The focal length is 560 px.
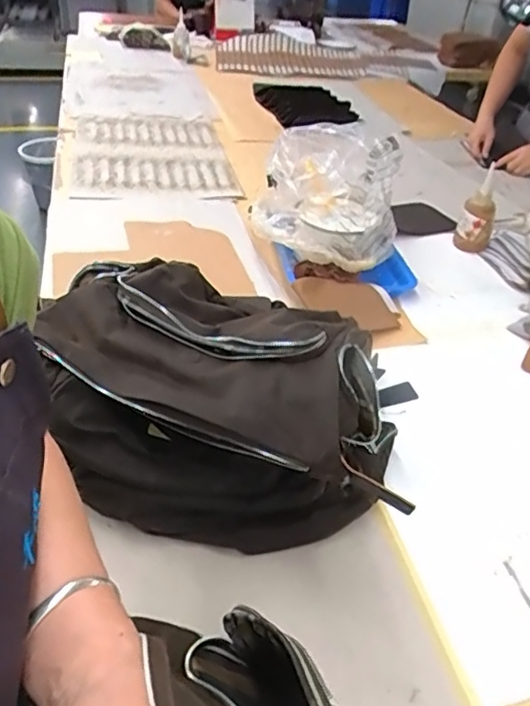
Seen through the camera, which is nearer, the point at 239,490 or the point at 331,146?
the point at 239,490

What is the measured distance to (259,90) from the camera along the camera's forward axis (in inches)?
68.59

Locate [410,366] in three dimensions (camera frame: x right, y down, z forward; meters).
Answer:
(0.223, 0.021, 0.853)

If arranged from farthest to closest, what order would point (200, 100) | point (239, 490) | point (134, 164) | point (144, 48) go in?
1. point (144, 48)
2. point (200, 100)
3. point (134, 164)
4. point (239, 490)

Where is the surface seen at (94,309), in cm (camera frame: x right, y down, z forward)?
(-16.0, -4.1, 52.3)

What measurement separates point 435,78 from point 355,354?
2.014m

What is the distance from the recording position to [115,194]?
1.149 metres

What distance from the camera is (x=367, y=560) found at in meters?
0.548

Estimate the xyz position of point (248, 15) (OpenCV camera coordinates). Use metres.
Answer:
(-0.065, -1.320, 2.173)

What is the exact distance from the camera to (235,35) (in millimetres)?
2175

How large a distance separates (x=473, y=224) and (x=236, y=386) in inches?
30.66

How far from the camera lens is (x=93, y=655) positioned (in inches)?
10.05

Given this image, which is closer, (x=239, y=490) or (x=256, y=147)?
(x=239, y=490)

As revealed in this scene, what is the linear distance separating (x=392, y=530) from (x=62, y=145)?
120.3cm

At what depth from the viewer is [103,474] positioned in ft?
1.641

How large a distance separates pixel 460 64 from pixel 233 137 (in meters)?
1.133

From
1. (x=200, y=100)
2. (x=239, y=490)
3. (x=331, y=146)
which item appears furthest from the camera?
(x=200, y=100)

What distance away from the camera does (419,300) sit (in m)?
0.951

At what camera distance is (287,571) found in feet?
1.778

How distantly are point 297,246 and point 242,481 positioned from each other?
485mm

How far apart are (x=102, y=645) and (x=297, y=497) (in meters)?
0.286

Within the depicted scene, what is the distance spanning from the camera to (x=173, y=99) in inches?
68.07
